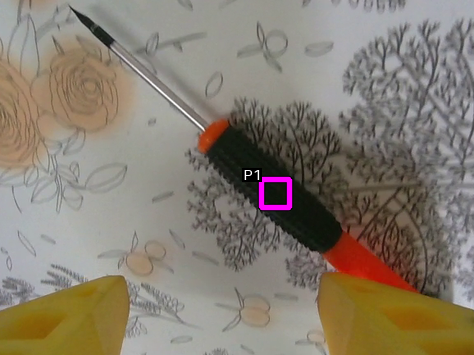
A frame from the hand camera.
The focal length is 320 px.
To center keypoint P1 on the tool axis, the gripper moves 0.01 meters to the right and 0.03 meters up.
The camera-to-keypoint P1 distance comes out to 0.09 meters.
